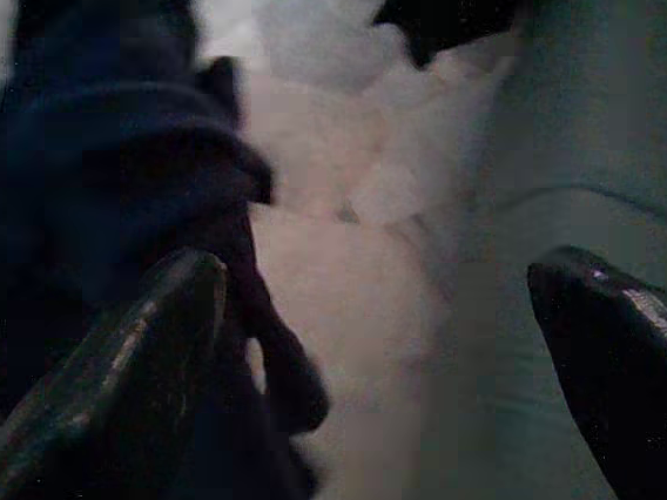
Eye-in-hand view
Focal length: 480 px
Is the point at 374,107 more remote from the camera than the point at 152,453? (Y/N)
Y

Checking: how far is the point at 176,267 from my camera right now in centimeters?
8.7

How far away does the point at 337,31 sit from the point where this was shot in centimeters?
99.8

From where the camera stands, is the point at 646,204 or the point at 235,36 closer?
point at 646,204

